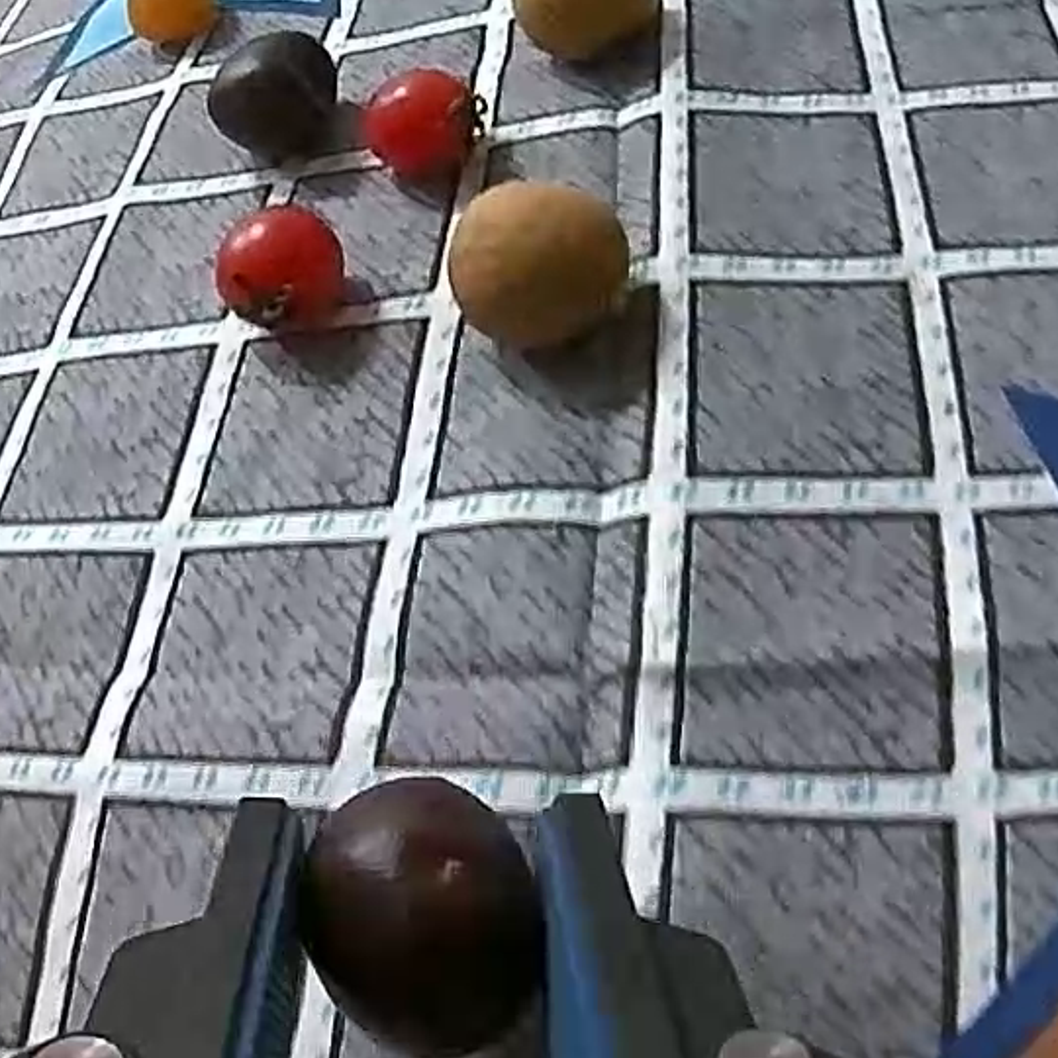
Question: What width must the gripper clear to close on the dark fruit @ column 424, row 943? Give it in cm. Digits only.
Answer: 2

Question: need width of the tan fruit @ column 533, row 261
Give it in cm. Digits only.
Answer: 3

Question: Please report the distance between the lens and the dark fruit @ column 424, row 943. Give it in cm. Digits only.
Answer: 11

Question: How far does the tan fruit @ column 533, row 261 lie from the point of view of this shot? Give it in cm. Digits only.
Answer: 17

